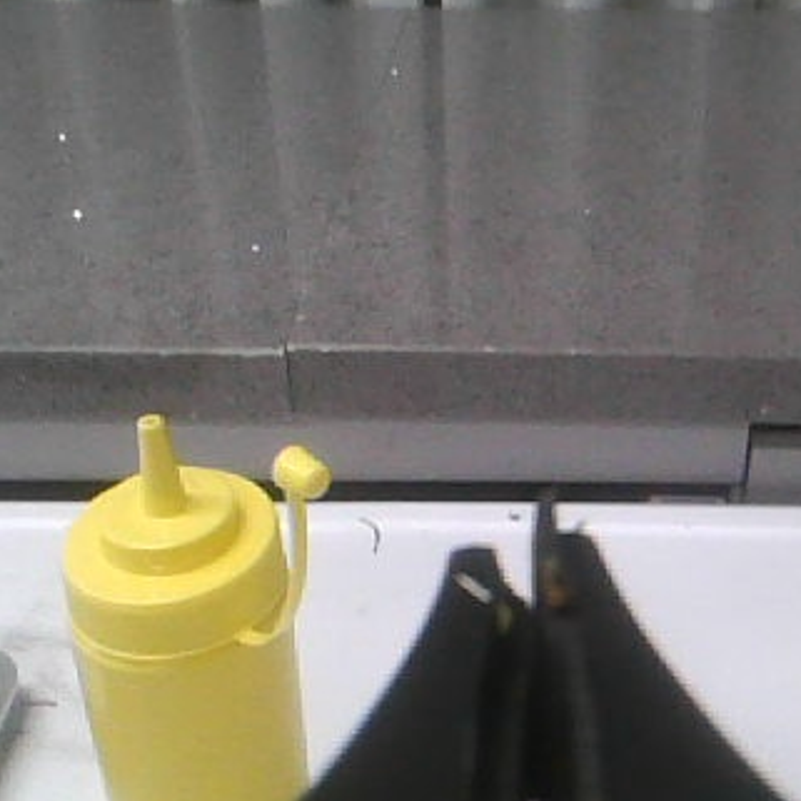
Q: What's the left-right separation from the fingertips to the bottle, in cm? Tell me briefly.
A: 9.3 cm left, approximately.
Q: How far is it, along the gripper's heading, from the fingertips to the bottle, in cm? Tell me briefly.
A: The bottle is 19.0 cm ahead.
